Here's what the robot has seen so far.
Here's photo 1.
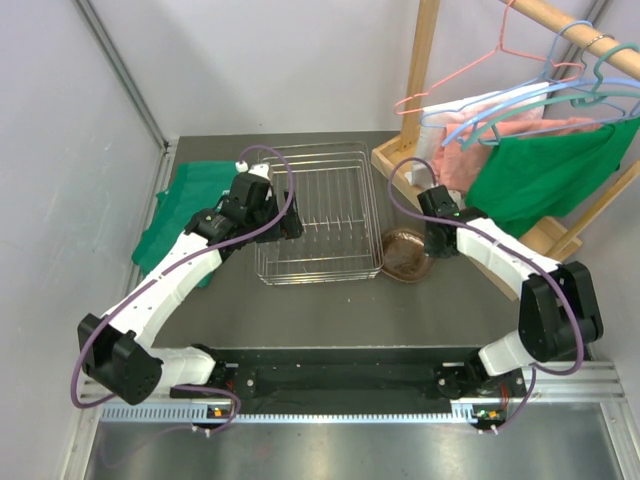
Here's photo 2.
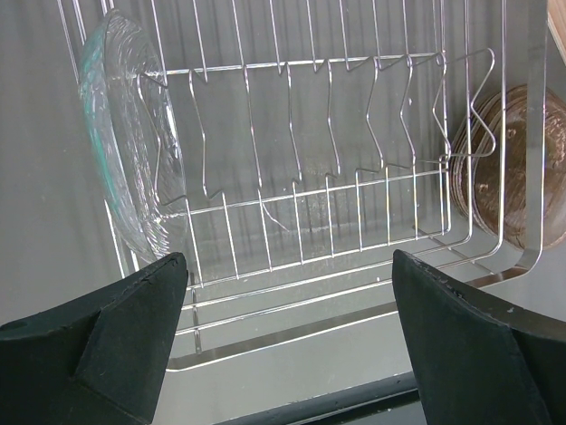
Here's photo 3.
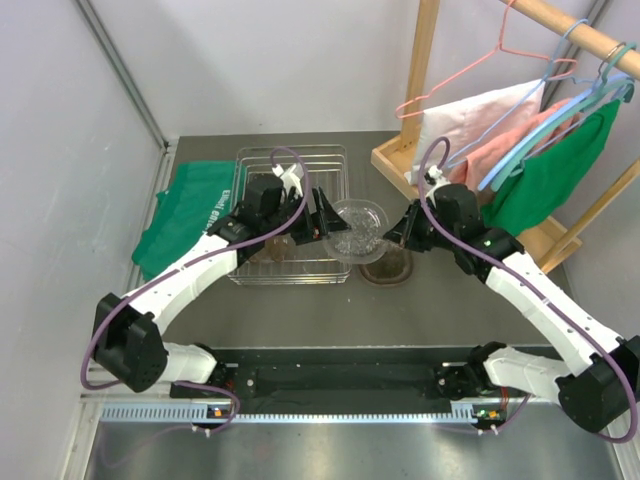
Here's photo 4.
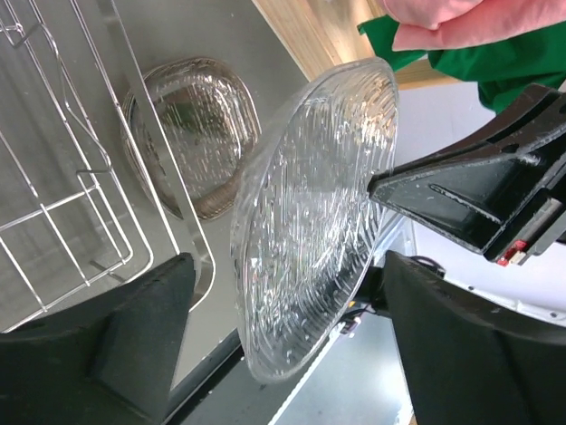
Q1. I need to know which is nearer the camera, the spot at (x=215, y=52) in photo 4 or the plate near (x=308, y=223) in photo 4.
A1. the plate near (x=308, y=223) in photo 4

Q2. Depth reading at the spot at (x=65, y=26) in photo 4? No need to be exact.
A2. 263 millimeters

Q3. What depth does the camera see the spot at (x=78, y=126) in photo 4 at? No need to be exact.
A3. 275 millimeters

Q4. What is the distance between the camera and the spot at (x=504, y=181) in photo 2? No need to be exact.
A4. 350 millimeters

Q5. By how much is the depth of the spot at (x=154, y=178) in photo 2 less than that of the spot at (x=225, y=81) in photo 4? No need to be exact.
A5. 65 millimeters

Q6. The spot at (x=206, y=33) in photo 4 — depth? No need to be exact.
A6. 359 millimeters

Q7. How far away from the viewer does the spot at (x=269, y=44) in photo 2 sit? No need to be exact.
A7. 306 millimeters

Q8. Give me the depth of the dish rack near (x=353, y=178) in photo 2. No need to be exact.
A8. 347 millimeters

